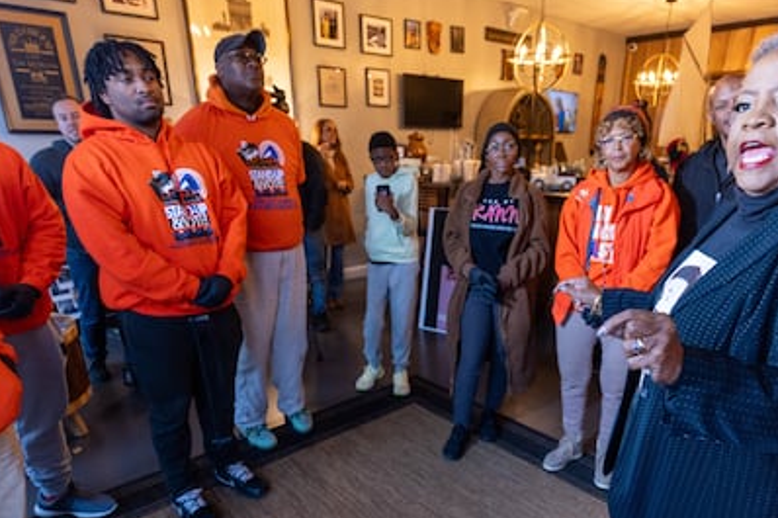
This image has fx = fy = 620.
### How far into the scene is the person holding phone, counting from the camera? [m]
3.41 m

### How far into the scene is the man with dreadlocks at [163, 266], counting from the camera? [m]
2.14 m

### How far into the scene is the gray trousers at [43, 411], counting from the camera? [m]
2.33 m

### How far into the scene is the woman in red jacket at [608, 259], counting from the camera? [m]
2.45 m

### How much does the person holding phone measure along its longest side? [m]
1.43 m

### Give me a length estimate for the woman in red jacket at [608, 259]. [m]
1.41 m

